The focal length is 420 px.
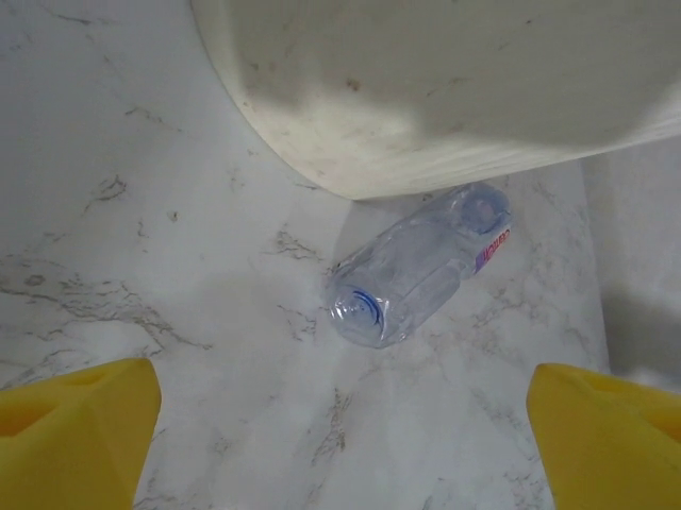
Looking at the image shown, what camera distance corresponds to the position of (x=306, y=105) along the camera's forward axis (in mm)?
188

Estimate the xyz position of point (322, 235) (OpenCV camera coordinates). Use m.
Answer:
(-0.009, -0.010, 0.243)

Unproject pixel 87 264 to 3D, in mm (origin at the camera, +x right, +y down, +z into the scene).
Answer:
(-96, 4, 158)

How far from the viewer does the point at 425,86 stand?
154mm

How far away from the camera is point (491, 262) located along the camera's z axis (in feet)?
1.25

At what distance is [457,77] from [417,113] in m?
0.02

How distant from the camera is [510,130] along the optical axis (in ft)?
0.53

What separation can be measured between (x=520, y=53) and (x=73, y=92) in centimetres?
16.6

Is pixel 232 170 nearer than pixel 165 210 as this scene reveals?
No

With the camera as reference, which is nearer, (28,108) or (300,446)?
(28,108)

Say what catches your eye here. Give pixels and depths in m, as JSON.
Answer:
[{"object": "bin", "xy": [447, 96], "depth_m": 0.154}]

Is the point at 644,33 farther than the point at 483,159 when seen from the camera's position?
No

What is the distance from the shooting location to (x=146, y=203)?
0.18 meters

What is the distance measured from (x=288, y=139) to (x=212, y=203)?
51 mm

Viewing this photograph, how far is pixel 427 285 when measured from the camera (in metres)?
0.23

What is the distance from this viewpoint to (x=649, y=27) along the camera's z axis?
0.364 feet

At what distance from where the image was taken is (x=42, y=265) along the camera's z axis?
14.8cm

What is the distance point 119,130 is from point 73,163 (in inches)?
0.95
